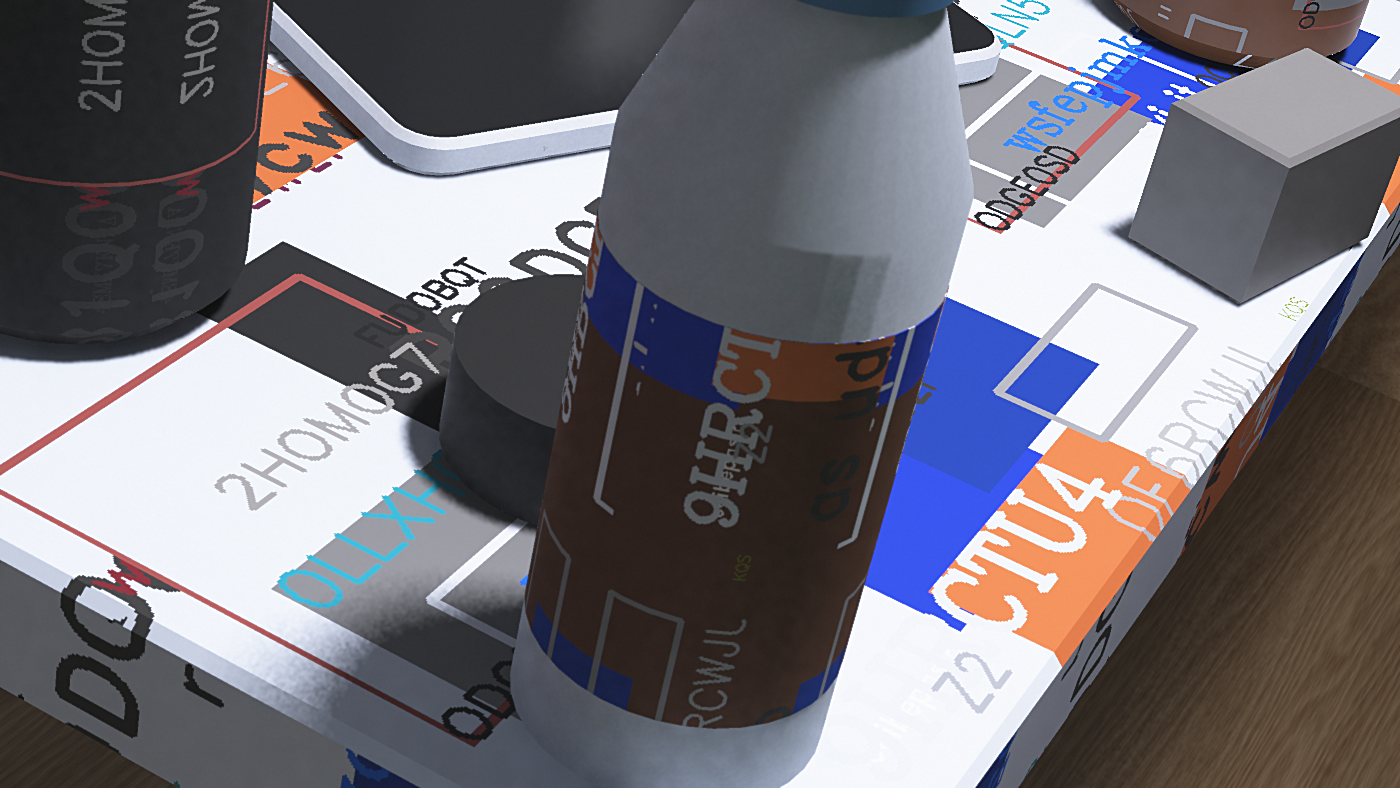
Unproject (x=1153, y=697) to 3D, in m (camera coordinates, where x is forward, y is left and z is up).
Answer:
(1.527, -0.267, -0.179)

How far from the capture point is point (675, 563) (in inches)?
13.31

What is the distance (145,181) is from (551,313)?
68 millimetres

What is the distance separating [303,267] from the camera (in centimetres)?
45.7

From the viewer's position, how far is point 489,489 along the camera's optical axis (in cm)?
40.9

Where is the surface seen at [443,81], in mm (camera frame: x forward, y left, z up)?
(505, 50, 61)

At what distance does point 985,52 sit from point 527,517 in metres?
0.20

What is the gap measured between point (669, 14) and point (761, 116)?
245 mm

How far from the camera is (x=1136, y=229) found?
0.52 m

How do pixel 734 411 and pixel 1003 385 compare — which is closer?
pixel 734 411

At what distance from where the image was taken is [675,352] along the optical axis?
1.057 ft

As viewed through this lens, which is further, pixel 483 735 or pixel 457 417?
pixel 457 417

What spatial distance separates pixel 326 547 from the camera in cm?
39.4

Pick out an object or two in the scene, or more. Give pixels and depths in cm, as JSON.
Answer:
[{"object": "block", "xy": [1269, 173], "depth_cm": 49.3}]

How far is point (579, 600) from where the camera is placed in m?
0.35

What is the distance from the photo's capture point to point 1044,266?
1.661 feet

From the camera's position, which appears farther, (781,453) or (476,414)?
(476,414)
